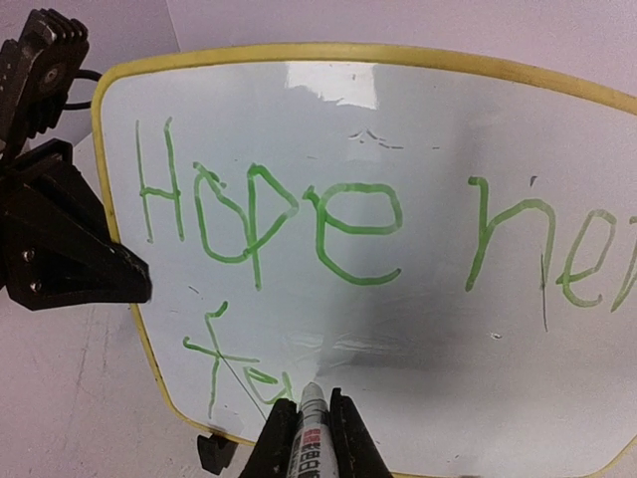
Estimate the real-world distance between point (233, 307) and point (104, 432). (in centimetres) Number only. Answer: 19.3
Along the viewing direction, how far away is point (456, 233), in centimetres? Number only. Answer: 10.9
dist point (281, 192) to point (456, 233), in centimetres? Number only. Answer: 6.2
How far into the scene is point (281, 192), counting from the camera, in centimetres? Number only. Answer: 12.0
Measure point (247, 375) to point (581, 149), straight line. (in centimetres) Number only. Answer: 17.6
For my depth test, please say which of point (233, 307) and point (104, 432) is the farther object. Answer: point (104, 432)
